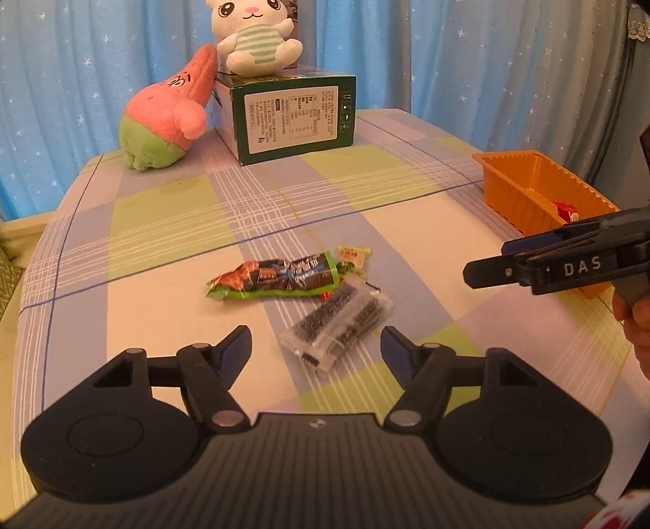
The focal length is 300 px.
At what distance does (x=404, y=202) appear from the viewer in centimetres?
37.3

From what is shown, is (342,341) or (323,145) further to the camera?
(323,145)

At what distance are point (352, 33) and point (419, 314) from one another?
0.765 m

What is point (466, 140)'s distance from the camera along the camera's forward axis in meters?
0.831

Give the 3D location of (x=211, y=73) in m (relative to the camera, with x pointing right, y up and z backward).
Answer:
(-0.184, 0.321, -0.438)

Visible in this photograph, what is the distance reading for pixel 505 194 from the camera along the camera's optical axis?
332 millimetres

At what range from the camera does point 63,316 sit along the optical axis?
219mm

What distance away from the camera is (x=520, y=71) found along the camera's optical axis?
2.288 feet

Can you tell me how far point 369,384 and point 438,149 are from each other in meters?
0.472

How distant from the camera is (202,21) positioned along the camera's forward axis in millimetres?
531

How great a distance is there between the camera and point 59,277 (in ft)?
0.830

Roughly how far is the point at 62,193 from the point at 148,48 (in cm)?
59.3

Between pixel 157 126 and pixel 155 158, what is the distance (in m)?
0.052

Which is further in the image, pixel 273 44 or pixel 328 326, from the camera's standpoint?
pixel 273 44

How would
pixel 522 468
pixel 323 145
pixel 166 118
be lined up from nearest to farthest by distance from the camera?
pixel 522 468 → pixel 166 118 → pixel 323 145

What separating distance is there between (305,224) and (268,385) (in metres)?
0.184

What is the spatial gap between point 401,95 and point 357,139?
1.050 feet

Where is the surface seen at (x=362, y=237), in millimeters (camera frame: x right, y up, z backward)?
(48, 21, -318)

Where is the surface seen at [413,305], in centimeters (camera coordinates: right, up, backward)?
(8.4, -4.2, -25.3)

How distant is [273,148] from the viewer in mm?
439

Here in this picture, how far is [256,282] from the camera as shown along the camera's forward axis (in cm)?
24.1

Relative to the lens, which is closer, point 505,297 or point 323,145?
point 505,297

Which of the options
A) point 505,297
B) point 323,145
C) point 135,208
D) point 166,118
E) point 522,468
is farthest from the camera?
point 323,145
